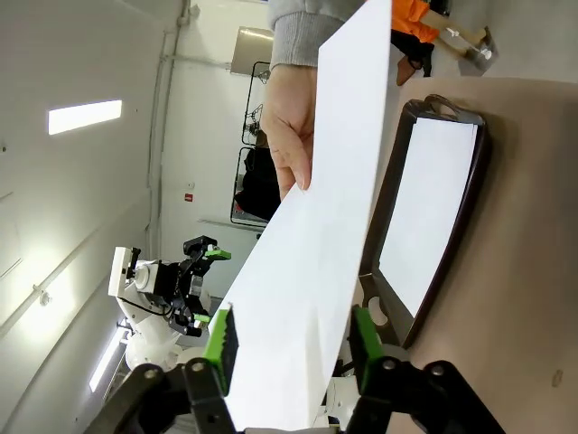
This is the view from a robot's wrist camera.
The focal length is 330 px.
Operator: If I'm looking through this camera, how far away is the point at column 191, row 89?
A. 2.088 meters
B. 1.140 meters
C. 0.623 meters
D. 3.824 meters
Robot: D
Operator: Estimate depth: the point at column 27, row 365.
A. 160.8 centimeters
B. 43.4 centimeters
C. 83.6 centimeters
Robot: A
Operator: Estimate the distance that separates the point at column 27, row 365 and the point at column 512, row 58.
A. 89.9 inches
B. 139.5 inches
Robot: B
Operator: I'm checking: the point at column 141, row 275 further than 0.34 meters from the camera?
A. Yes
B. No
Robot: A
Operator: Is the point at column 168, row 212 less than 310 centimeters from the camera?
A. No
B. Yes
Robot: A
